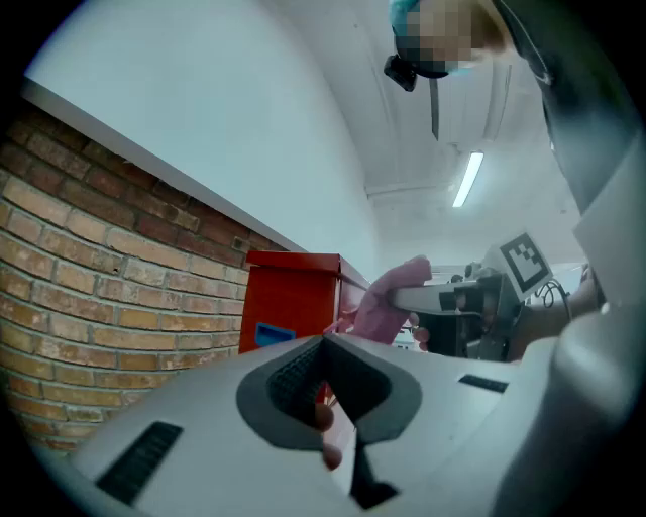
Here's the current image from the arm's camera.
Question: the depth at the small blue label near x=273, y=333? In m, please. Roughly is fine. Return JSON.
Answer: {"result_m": 0.21}

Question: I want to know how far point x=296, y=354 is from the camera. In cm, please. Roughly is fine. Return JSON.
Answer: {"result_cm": 8}

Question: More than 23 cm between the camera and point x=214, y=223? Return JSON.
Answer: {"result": true}

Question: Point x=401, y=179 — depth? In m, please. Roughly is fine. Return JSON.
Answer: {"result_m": 2.15}

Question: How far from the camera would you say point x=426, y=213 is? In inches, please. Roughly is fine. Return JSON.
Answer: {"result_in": 111}

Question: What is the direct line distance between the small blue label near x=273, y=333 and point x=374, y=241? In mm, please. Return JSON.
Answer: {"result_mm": 2678}

